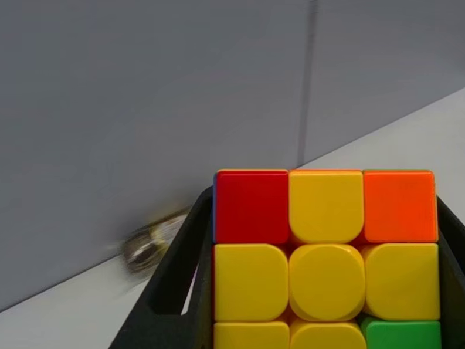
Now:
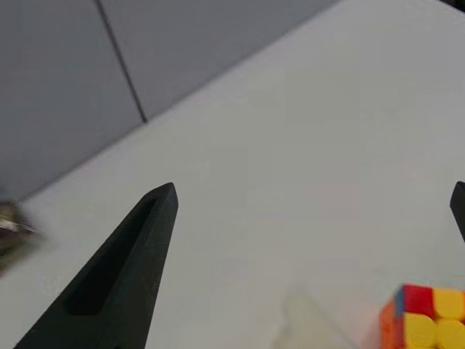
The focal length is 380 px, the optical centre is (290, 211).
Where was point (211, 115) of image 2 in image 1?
[347, 168]
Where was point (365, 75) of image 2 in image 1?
[463, 154]
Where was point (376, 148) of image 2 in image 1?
out of view
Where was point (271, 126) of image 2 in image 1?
hidden
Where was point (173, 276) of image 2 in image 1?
hidden
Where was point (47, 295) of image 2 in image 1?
hidden
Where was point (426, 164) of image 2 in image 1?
out of view
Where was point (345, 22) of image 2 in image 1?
[448, 114]
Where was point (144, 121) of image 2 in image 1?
[299, 165]
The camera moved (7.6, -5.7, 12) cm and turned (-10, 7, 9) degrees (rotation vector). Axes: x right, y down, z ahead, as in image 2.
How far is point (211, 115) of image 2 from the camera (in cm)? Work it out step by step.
In image 1: (347, 168)
Lens distortion: small
Without the rotation = (347, 168) rotated by (10, -7, -9) degrees = (289, 95)
Parallax in x = 289 - 211 = 78 px
Pixels from centre = 289 - 290 = -1 px
Depth = (focal length × move right - pixels from centre × move ahead) / parallax = (380 × 7.6 - (-1) × 12) / 78 = (2888 - (-12)) / 78 = 2900 / 78 = 37.2 cm
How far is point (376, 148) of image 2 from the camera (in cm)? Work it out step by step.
In image 1: out of view, so can't triangulate
Depth by eye ≈ 35.9 cm
